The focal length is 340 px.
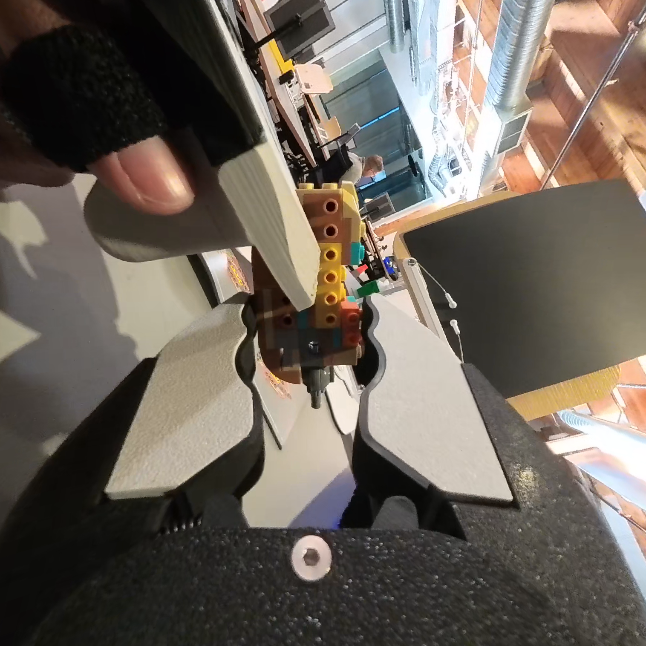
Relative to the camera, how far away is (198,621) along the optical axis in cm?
4.4

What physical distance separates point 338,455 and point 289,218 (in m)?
0.356

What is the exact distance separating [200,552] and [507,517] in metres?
0.051

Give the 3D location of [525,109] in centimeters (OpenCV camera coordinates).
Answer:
(218.8, -233.1, 378.1)

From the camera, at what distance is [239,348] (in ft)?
0.314

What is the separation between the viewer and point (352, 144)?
4.957m

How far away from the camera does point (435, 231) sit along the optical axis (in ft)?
1.825

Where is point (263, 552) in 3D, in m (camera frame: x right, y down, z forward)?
(-0.009, 0.034, 0.051)

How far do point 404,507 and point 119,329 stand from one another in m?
0.161

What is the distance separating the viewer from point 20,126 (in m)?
0.072

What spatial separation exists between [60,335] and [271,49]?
10.576ft

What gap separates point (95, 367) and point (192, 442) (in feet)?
0.355

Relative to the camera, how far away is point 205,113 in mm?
78

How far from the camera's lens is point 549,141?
424.3 centimetres

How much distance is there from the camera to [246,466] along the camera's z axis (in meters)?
0.072

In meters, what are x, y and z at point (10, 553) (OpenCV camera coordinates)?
(-0.048, 0.035, 0.052)

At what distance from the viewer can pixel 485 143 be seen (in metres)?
4.412

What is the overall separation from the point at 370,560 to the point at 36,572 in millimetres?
49
